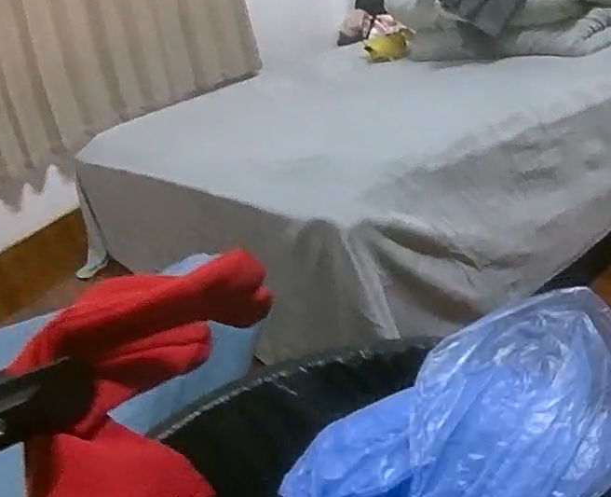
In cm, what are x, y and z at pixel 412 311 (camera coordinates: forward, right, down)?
(86.7, 16.4, 9.7)

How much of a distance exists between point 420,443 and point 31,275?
9.168ft

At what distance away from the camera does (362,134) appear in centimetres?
107.0

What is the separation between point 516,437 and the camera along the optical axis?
89 mm

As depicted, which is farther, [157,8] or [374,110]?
[157,8]

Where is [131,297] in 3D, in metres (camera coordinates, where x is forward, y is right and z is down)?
(0.169, -0.053, 0.013)

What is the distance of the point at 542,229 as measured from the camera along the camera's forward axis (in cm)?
102.7

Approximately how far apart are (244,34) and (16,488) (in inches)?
113.01

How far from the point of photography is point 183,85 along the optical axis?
2797 millimetres

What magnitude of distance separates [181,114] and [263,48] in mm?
1289

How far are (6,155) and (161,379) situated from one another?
260.1cm

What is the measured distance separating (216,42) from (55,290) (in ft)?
4.72

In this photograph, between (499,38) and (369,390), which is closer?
(369,390)

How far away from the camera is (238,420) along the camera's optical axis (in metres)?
0.35

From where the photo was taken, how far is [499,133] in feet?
3.19

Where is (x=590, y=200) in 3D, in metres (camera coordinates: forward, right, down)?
(1.114, 0.597, -0.121)

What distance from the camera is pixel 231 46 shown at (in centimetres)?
288.7

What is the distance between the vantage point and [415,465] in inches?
3.78

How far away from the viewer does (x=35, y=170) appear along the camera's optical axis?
8.203 feet

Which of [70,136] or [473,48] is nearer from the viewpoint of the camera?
[473,48]

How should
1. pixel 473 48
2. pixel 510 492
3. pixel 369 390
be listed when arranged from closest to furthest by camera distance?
1. pixel 510 492
2. pixel 369 390
3. pixel 473 48

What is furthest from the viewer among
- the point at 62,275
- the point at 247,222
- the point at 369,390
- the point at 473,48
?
the point at 62,275

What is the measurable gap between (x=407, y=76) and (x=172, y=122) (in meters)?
0.77
